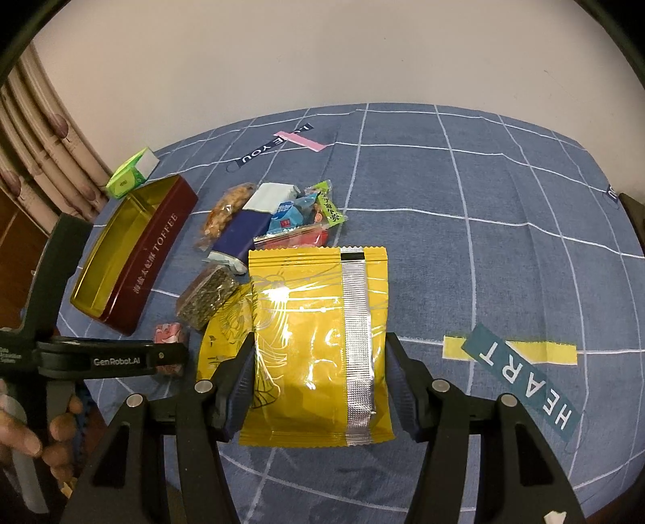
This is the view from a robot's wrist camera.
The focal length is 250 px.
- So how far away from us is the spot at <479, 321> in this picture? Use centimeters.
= 16.0
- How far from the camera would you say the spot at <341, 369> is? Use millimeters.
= 100
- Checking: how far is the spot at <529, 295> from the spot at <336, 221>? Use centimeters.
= 18.7
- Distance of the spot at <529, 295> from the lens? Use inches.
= 6.1
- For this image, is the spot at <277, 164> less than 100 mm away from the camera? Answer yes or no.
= No
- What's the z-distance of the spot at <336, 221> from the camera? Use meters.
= 0.223
